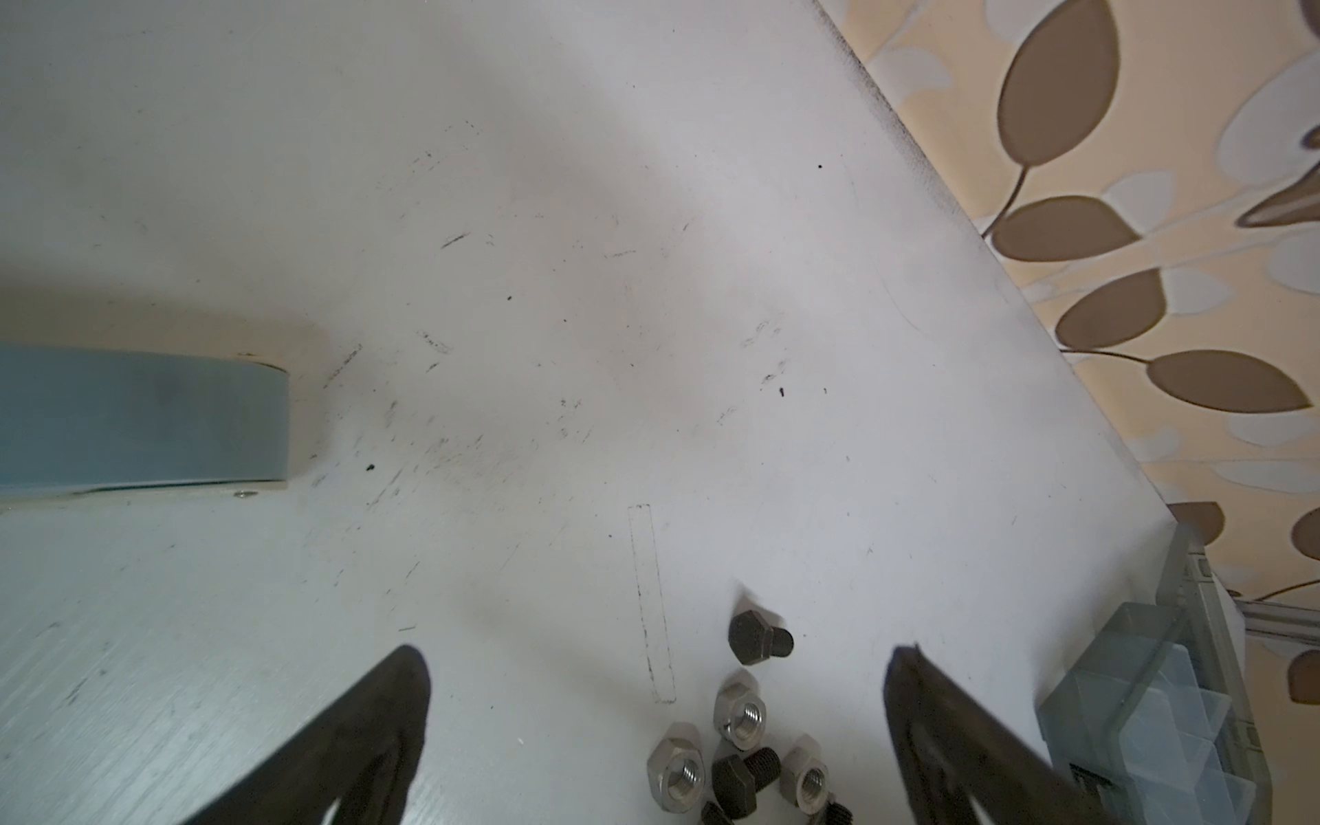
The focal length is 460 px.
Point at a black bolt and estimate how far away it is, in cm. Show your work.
Location: (758, 640)
Opposite edges: (728, 642), (783, 629)
Size in the image = √((783 - 728)² + (642 - 629)²) = 57 px
Actual size ≈ 2.9 cm
Depth = focal length · actual size / size in the image = 460 · 2.9 / 57 = 23.4 cm
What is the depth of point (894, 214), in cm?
37.1
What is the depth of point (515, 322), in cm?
21.3
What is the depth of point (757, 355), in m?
0.28
